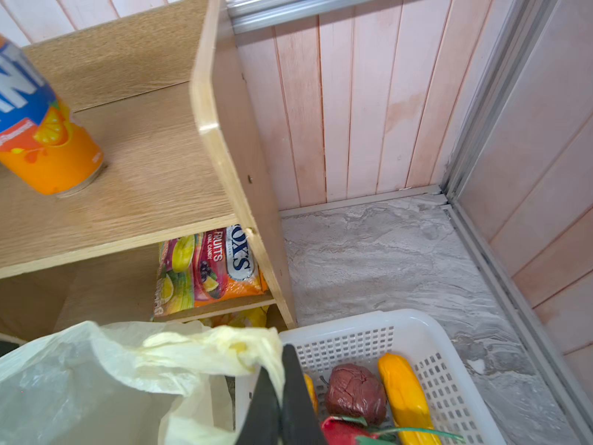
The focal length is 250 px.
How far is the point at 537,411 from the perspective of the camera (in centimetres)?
35.7

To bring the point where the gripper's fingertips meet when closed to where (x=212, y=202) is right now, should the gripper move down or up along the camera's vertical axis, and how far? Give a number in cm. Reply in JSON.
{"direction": "up", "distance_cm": 6.3}

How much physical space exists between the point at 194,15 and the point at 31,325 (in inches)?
16.01

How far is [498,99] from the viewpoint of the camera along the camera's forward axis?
443mm

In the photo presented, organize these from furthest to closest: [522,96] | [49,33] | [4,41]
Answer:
[522,96] → [49,33] → [4,41]

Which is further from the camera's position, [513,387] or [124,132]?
[513,387]

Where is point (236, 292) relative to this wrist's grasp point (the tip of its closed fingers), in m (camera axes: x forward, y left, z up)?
(0.194, 0.064, -0.028)

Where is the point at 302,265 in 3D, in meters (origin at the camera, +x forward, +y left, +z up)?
(0.515, -0.009, -0.082)

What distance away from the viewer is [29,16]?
12.46 inches

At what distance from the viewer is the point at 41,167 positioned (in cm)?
18.6

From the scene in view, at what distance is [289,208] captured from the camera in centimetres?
62.2

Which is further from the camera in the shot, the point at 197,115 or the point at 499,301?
the point at 499,301

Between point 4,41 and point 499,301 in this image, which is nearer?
point 4,41

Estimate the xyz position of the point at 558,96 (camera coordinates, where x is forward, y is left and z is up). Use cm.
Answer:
(36.6, -35.4, 16.1)

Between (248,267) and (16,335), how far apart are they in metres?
0.276

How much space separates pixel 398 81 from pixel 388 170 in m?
0.184

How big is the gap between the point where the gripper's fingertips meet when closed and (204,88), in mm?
129

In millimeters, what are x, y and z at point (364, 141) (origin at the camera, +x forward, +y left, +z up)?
(517, -135, 155)

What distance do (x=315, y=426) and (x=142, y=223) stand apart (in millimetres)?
183

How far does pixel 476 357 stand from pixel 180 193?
464 mm

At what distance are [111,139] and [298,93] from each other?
0.967ft

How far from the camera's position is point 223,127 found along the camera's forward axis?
14.0 centimetres

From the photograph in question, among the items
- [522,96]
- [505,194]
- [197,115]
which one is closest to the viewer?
[197,115]

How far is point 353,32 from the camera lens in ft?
1.234

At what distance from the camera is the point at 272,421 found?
2.43 inches

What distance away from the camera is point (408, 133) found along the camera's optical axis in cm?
51.5

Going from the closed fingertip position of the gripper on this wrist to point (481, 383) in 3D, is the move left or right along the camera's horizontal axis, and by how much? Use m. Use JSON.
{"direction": "right", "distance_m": 0.269}
